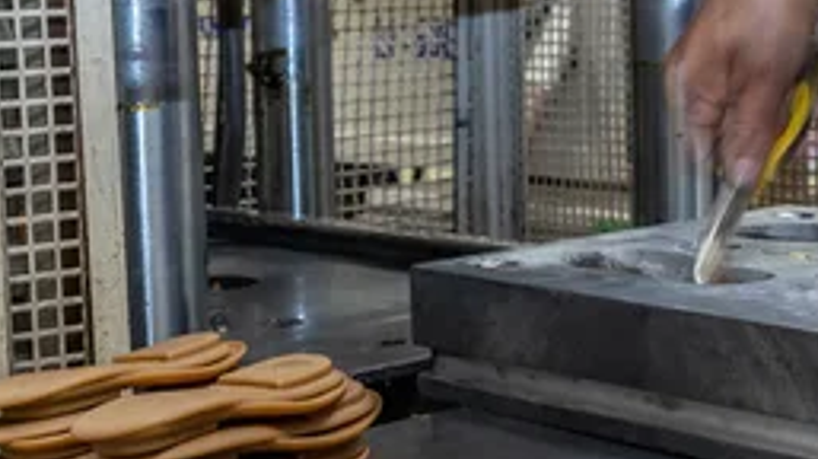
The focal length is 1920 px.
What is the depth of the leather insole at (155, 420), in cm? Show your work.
Edge pixels: (71, 427), (235, 405)
Actual size ≈ 8.9 cm
Apparent size = √((235 - 71)² + (427 - 405)²) = 165 px
Distance = focal length × actual size / apparent size = 1920 × 8.9 / 165 = 103.6 cm
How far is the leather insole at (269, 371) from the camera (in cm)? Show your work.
Edge pixels: (219, 384), (331, 361)
Actual size ≈ 6.6 cm
Apparent size = √((331 - 219)² + (384 - 361)²) = 114 px
Distance = focal length × actual size / apparent size = 1920 × 6.6 / 114 = 111.2 cm
